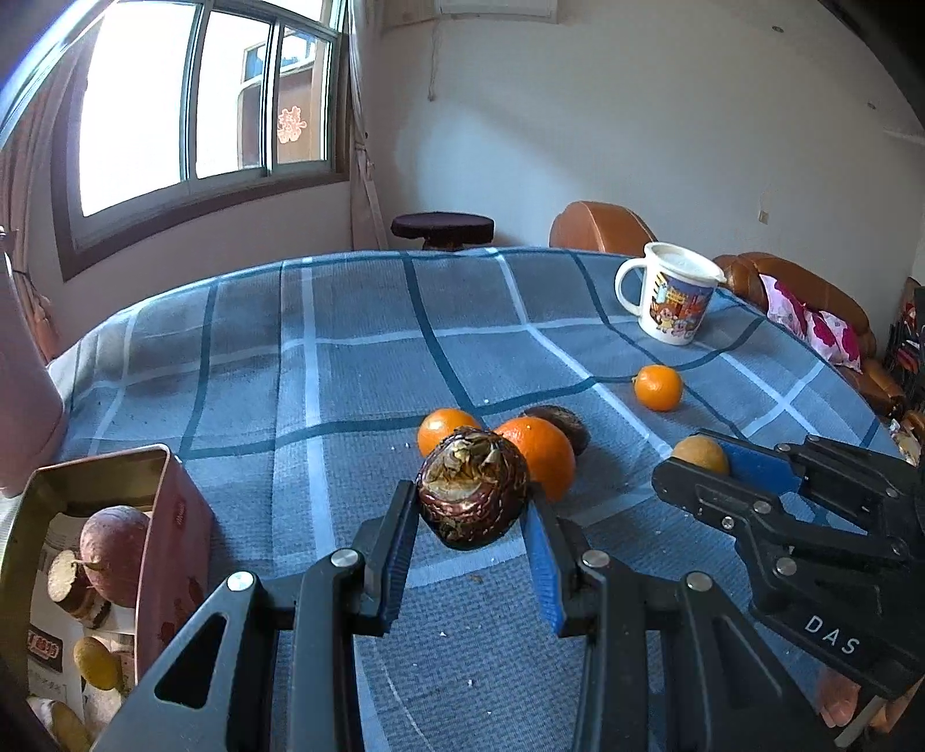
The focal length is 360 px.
(1) Which edge of the image, left or right, should be trimmed inward to remove the dark wrinkled passion fruit at x=473, y=492 while keeping the yellowish fruit at x=701, y=454?
Solution: left
(2) To carry the dark wrinkled passion fruit at x=473, y=492 over to the yellowish fruit at x=701, y=454, should the arm head toward the left side of the frame?
Solution: no
(3) Which edge of the photo, right or left, is the open pink rectangular tin at x=174, y=521 nearer to?
Solution: left
